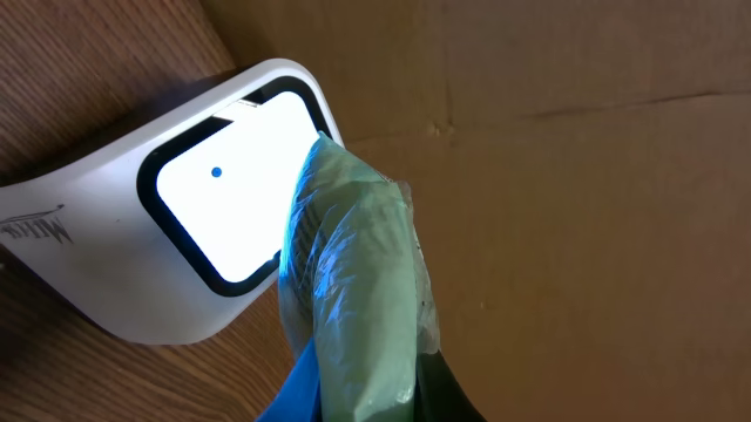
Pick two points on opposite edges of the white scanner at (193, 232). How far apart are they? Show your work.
Real size ≈ 8.6 cm
Edges: (142, 127), (234, 317)
Size in the image = √((234 - 142)² + (317 - 127)²) = 211 px
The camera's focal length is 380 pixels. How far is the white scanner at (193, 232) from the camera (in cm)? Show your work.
Depth = focal length · real size / size in the image = 380 · 8.6 / 211 = 15.5 cm
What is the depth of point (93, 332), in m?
0.172
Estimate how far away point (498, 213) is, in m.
0.279
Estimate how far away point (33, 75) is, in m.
0.156
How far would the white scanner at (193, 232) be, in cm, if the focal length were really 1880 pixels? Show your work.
Depth = focal length · real size / size in the image = 1880 · 8.6 / 211 = 76.6 cm
